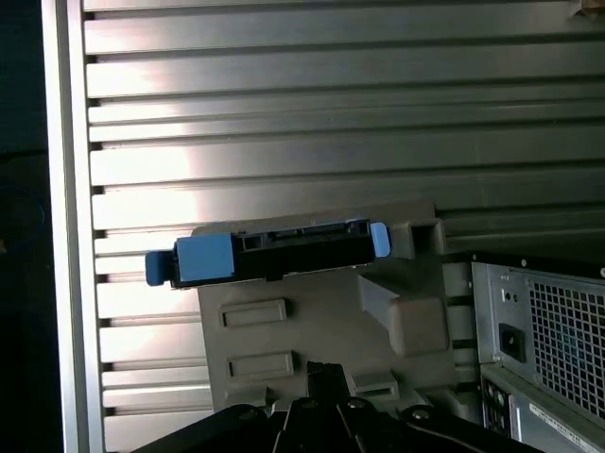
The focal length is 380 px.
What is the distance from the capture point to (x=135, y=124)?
13.12 inches

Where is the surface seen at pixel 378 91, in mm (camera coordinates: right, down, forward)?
(69, -128, 340)

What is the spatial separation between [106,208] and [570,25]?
457 mm

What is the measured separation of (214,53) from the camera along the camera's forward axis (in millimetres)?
337

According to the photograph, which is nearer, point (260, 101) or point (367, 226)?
point (367, 226)

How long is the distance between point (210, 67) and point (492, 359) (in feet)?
1.178

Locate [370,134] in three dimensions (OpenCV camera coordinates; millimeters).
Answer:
(61, -88, 339)

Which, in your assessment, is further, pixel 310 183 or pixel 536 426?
pixel 310 183

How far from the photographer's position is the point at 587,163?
34.3 centimetres

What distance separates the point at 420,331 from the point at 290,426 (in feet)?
0.378

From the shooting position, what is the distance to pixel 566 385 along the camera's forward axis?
0.241 m

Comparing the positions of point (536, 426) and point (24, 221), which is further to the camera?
point (24, 221)

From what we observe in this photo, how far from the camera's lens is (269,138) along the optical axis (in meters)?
0.335

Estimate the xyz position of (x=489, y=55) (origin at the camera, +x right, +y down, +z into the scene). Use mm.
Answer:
(172, -163, 342)

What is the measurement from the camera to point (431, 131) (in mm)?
342

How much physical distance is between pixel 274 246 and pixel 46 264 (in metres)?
1.191

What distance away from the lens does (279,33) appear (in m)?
0.336

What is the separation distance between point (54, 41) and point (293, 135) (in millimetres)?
229

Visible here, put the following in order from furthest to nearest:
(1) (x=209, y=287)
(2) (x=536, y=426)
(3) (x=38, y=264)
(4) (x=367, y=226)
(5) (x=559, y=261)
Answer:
(3) (x=38, y=264)
(1) (x=209, y=287)
(2) (x=536, y=426)
(5) (x=559, y=261)
(4) (x=367, y=226)

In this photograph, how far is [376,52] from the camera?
33.9 centimetres

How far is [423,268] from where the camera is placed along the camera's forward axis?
13.14 inches

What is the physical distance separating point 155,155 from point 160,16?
126 millimetres

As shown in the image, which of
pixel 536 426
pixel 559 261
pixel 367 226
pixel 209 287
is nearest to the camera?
pixel 367 226
